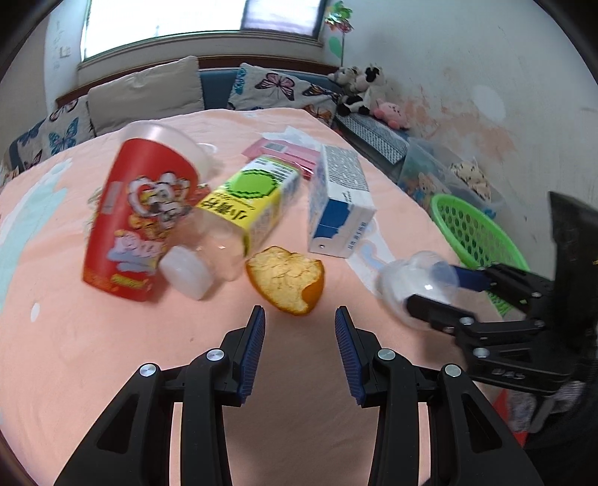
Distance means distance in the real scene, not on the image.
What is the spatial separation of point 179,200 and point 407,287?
0.177m

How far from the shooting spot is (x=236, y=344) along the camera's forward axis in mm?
88

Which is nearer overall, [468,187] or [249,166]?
[249,166]

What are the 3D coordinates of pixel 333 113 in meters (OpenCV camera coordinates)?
(0.204, -0.805, 1.125)

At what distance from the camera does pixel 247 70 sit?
0.865 m

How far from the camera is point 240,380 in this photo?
71 millimetres

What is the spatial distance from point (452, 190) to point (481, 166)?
31.7cm

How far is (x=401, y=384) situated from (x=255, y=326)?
2.65 inches

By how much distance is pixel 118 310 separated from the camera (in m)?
0.138

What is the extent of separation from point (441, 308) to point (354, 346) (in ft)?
0.271

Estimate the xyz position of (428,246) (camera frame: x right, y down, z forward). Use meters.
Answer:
(0.161, -0.009, 0.252)

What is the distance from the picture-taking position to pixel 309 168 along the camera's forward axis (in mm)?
275

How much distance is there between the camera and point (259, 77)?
2.925ft

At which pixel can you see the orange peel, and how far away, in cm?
[285,279], 15.6 cm

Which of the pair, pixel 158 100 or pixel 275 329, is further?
pixel 158 100

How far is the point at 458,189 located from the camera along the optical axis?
64.1cm

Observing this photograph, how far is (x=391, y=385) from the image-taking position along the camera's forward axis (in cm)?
6.1

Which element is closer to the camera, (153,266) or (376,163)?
(153,266)
